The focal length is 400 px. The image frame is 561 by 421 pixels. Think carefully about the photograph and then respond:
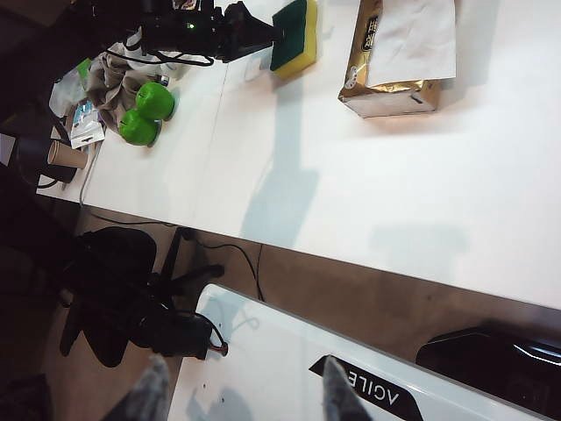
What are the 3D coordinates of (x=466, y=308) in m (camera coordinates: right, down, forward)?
(0.501, 0.274, 1.108)

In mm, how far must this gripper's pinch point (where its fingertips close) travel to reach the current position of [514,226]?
329

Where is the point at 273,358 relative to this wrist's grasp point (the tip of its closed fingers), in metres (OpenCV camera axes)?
(-0.006, 0.160, 0.431)

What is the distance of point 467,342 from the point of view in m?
1.003

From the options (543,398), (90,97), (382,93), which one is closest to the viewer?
(382,93)

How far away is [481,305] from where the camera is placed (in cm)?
108.3

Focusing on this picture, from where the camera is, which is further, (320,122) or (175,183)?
(175,183)

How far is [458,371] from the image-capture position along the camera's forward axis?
0.989 m

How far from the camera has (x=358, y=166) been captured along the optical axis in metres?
0.487

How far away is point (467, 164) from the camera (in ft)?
1.280

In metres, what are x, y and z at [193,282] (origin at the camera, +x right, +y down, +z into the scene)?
(-0.484, 0.386, 2.090)

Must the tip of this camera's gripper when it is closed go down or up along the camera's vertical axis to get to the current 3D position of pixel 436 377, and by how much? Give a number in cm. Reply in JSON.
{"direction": "down", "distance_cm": 12.3}

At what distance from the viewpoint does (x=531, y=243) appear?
0.336m

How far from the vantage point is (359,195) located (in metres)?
0.477

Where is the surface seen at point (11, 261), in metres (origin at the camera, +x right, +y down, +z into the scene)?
(-2.061, 0.396, 3.010)

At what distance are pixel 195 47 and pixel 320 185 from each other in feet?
0.877

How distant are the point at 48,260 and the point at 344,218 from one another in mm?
352

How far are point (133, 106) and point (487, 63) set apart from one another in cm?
81.7

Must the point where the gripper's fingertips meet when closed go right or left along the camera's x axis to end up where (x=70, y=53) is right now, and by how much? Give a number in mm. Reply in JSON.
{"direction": "left", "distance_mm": 247}

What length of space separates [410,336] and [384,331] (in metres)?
0.088

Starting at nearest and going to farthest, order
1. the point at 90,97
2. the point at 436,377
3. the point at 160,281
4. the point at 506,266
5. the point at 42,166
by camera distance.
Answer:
the point at 506,266 < the point at 436,377 < the point at 90,97 < the point at 42,166 < the point at 160,281

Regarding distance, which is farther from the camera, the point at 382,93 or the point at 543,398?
the point at 543,398

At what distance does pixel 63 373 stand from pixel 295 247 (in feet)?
10.328

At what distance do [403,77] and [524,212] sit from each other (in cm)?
17.0

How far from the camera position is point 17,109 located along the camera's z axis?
44.5 centimetres

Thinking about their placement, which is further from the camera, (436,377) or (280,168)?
(280,168)

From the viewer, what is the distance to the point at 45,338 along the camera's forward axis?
11.159 feet
